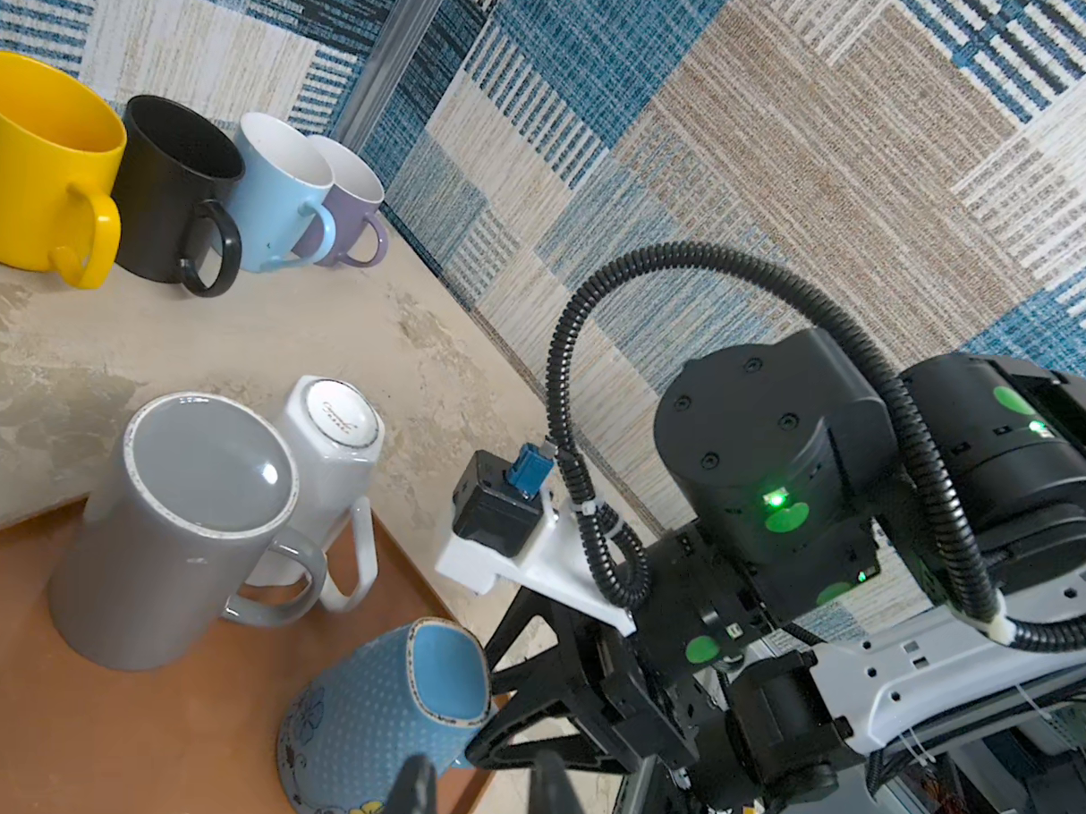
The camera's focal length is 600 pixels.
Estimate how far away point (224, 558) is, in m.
0.255
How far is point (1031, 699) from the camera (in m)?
0.623
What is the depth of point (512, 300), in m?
0.813
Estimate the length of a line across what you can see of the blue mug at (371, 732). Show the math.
Real size: about 12.4 cm
Edge pixels: (282, 788), (485, 662)
Size in pixels = sqrt((485 - 282)^2 + (788 - 662)^2) = 239 px
